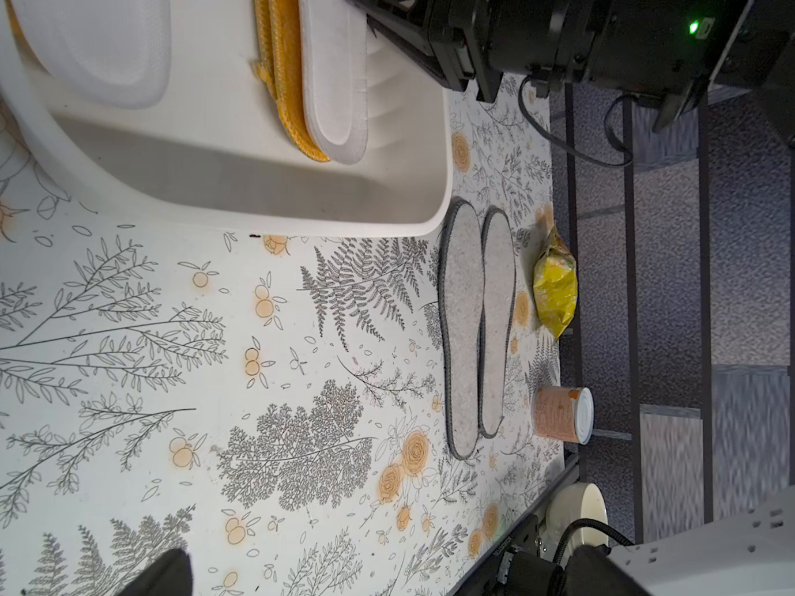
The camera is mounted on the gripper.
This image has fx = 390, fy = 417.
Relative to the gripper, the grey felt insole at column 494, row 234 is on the right.
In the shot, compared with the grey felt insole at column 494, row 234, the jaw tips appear lower.
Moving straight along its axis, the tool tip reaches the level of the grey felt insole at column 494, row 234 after 41cm.
